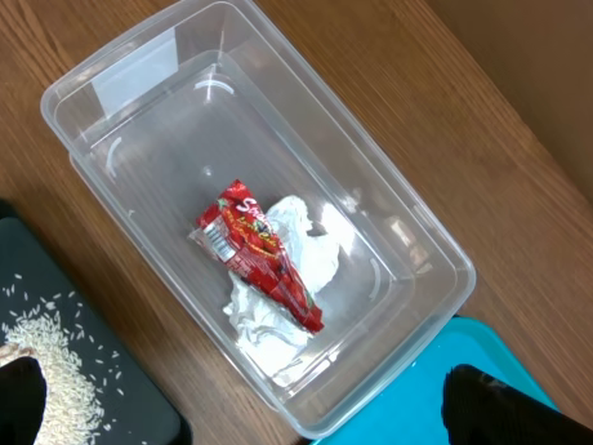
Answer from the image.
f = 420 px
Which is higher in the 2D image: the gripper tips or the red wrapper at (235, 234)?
The red wrapper at (235, 234).
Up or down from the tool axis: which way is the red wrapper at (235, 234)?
Down.
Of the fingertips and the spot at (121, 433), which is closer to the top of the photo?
The fingertips.
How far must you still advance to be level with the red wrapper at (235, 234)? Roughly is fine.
Roughly 0.23 metres.
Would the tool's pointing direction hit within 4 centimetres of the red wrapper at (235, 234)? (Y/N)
N.
